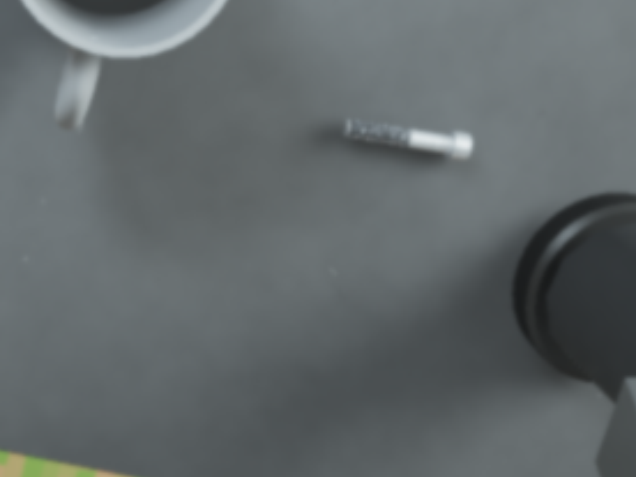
What's nearer the camera in this picture, the spot at (67, 61) or the spot at (450, 229)?
1. the spot at (450, 229) 2. the spot at (67, 61)
Answer: 2.
How far is the bolt seen at (411, 139) from me, looking through this camera?
1. 727 millimetres 2. 507 millimetres
Answer: 2.
what's the real distance the bolt seen at (411, 139) to the spot at (321, 134)
1. 39 millimetres 2. 136 millimetres 3. 73 millimetres 4. 254 millimetres
Answer: 1.
How far is the spot at (312, 150) located from the spot at (12, 240)?
1. 517 millimetres 2. 138 millimetres 3. 267 millimetres
Answer: 2.
what is distance between the spot at (478, 450) and the spot at (450, 229)
1. 71 millimetres 2. 119 millimetres
Answer: 2.
Find the distance between the spot at (521, 67) and the spot at (67, 61).
1. 93 millimetres 2. 201 millimetres 3. 941 millimetres 4. 435 millimetres
Answer: 2.
